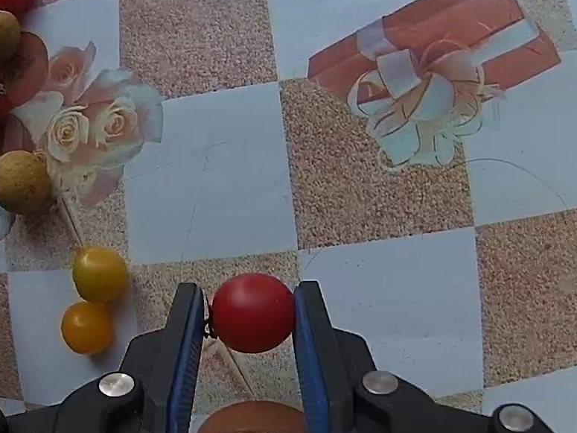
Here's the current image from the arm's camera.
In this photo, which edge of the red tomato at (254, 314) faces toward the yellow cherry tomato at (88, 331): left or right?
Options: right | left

left

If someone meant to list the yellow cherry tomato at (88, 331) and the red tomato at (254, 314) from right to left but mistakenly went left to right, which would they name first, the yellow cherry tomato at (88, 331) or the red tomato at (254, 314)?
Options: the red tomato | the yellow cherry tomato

the yellow cherry tomato

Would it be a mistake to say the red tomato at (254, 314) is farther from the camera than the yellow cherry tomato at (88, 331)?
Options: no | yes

yes

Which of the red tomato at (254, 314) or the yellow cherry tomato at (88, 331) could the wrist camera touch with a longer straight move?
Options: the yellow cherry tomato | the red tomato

the yellow cherry tomato

